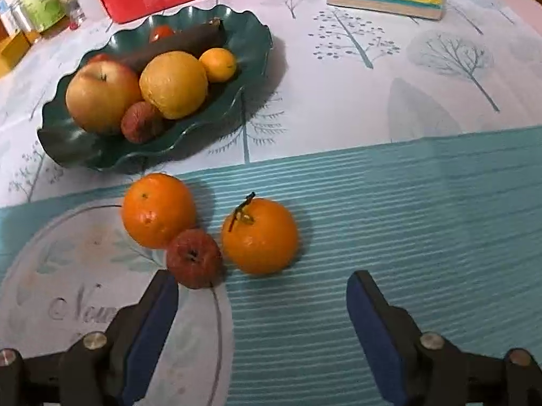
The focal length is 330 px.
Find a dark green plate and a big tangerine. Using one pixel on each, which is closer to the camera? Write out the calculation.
Dark green plate: pixel (72, 146), depth ≈ 25.1 cm
Big tangerine: pixel (158, 209), depth ≈ 17.3 cm
Compare the depths: 17.3 < 25.1
Answer: big tangerine
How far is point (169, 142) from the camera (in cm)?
22.6
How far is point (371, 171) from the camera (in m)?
0.201
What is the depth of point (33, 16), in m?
0.452
